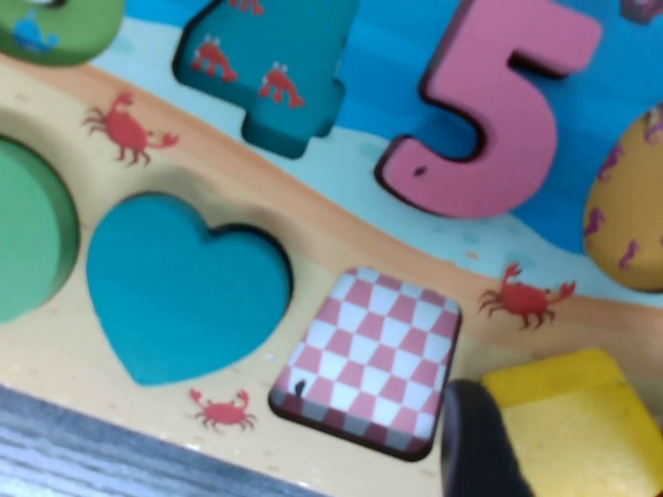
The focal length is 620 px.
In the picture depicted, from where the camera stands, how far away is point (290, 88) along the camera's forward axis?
108mm

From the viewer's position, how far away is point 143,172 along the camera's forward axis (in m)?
0.110

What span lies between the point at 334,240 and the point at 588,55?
0.052 metres

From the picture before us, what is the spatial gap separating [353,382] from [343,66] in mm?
59

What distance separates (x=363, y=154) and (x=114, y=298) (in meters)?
0.050

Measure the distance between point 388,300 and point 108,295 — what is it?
51mm

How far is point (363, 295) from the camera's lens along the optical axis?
0.388 ft

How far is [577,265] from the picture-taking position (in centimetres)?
11.3

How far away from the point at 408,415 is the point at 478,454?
3.9 centimetres

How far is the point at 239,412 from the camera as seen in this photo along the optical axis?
0.121m

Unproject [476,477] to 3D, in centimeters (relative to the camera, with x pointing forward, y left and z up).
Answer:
(8.0, -1.9, -2.8)

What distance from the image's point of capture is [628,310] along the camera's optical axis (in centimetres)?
11.4

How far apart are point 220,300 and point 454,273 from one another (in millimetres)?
42

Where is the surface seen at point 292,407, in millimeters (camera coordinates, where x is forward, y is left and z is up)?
(125, 6, -30)

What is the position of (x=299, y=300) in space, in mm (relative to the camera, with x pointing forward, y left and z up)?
(115, 4, -8)

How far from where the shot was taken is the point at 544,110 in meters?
0.102

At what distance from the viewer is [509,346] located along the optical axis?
117 mm

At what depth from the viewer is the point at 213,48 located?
0.351ft
